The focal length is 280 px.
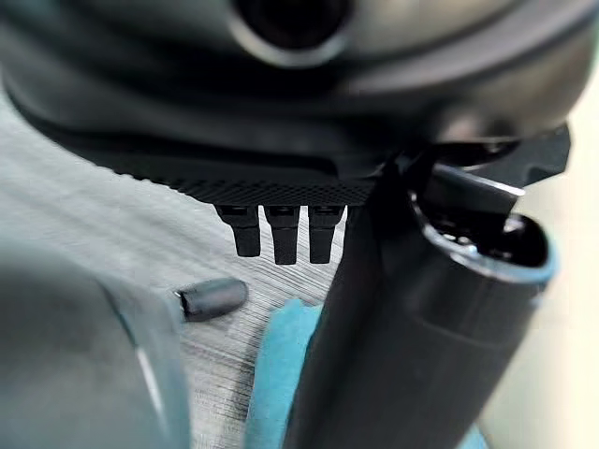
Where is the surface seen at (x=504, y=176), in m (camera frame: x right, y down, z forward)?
(0.042, -0.013, 0.062)

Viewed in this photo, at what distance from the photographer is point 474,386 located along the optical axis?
6.7cm

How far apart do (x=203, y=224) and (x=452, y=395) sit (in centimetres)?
60.9

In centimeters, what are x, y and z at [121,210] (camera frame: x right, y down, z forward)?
(-38.4, -4.9, 56.8)

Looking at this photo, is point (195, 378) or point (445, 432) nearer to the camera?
point (445, 432)

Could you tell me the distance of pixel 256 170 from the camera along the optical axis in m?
0.07

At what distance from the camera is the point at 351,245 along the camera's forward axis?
80 mm

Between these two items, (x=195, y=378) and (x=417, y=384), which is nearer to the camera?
(x=417, y=384)

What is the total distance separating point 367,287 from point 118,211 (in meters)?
0.64

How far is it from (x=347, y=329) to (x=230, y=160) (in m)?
0.05

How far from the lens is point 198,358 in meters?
0.55

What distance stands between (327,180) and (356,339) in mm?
42

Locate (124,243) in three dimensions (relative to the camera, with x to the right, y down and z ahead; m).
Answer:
(-0.369, 0.016, 0.557)

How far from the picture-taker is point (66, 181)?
55.1cm

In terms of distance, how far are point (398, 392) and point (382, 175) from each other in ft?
0.18

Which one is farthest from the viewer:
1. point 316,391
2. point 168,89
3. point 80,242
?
point 80,242

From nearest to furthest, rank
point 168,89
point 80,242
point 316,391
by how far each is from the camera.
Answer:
1. point 168,89
2. point 316,391
3. point 80,242

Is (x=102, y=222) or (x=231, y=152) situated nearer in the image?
(x=231, y=152)

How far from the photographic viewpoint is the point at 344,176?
0.07 metres

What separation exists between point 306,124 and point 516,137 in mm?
45

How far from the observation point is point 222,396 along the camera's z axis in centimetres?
53.6

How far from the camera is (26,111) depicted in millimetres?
60

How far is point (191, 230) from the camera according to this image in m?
0.60
